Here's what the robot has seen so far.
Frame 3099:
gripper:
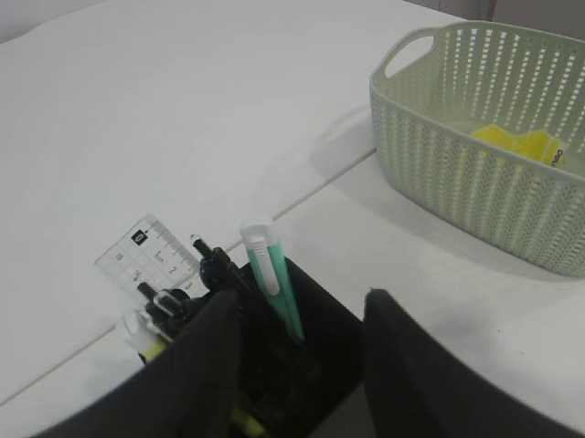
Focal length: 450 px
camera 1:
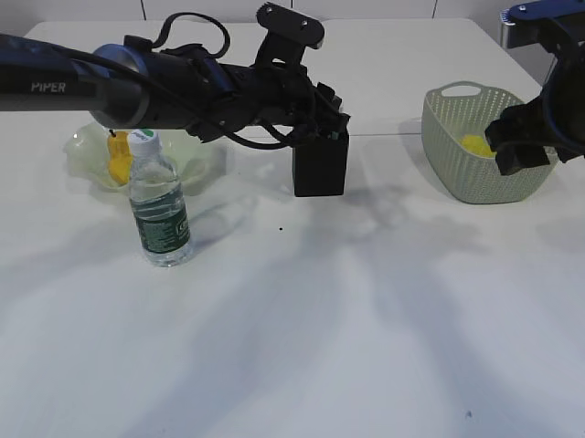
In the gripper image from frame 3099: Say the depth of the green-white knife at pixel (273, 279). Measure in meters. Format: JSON {"value_m": 0.201}
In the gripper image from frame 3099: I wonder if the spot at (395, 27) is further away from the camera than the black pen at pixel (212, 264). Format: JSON {"value": true}
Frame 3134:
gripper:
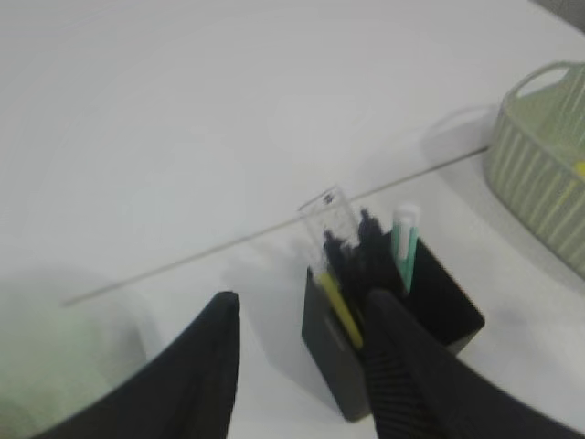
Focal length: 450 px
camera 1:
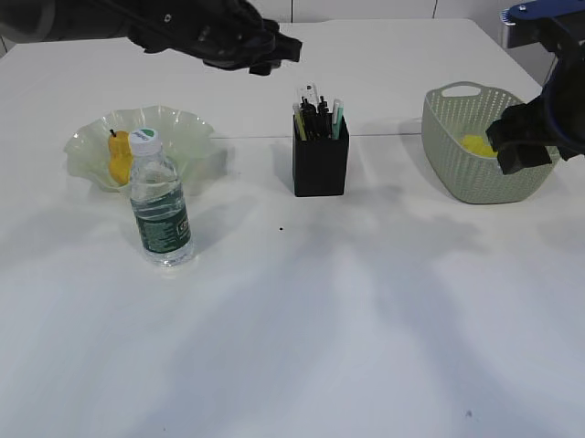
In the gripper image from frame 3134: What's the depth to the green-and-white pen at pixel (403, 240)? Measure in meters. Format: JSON {"value_m": 0.266}
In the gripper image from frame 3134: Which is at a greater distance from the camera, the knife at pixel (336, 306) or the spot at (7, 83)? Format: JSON {"value": "spot at (7, 83)"}
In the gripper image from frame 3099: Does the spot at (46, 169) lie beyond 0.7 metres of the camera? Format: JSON {"value": false}
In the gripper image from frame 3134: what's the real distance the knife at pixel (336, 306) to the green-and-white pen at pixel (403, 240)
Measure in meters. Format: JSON {"value_m": 0.056}
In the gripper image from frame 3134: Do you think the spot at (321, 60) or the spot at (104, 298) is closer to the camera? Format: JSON {"value": "spot at (104, 298)"}
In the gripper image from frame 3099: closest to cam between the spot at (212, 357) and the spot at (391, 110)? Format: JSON {"value": "spot at (212, 357)"}
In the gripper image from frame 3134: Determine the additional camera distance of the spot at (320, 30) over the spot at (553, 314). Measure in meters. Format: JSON {"value_m": 0.242}
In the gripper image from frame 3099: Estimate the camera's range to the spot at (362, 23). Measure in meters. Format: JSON {"value_m": 0.607}
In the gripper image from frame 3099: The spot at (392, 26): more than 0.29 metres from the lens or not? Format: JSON {"value": true}
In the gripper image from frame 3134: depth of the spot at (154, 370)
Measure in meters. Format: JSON {"value_m": 0.081}
